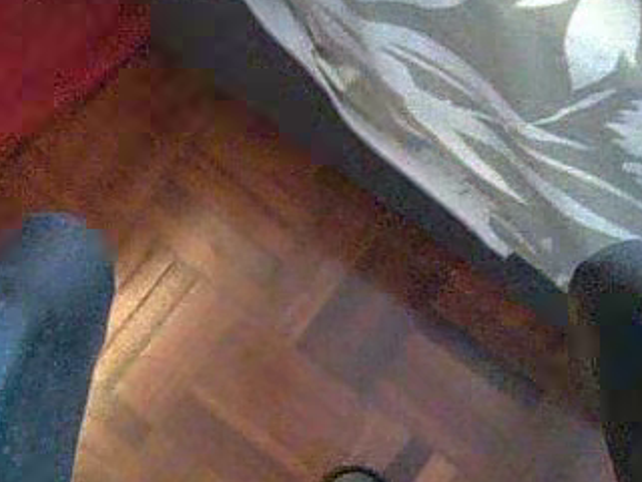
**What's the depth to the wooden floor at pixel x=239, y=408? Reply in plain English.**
The distance from the camera to the wooden floor at pixel x=239, y=408 comes out to 26.4 inches.

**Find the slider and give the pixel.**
The camera can't see the slider from here.

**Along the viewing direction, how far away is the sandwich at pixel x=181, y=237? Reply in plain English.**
I can't tell, because I don't see any sandwich.

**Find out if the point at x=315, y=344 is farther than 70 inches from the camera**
No.

